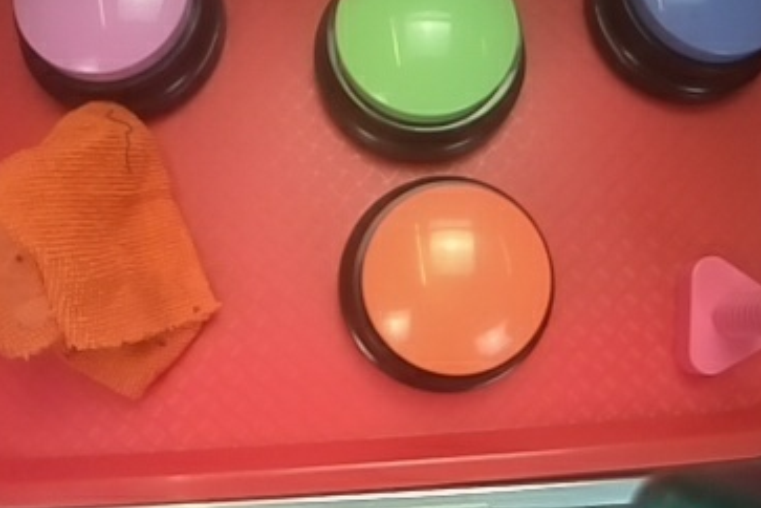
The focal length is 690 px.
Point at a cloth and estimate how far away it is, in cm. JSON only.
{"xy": [76, 255], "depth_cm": 23.1}
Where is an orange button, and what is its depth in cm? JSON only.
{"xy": [451, 276], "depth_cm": 25.9}
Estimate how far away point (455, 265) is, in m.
0.258
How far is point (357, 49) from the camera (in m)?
0.259
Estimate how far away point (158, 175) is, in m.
0.270
